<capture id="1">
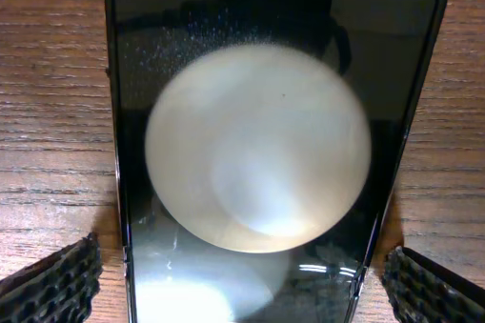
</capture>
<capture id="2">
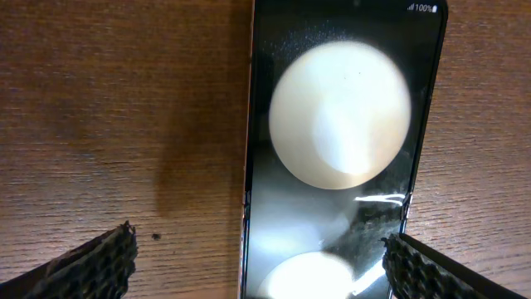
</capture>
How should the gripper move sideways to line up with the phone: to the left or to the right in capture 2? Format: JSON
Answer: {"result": "right"}
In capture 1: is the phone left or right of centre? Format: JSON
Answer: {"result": "right"}
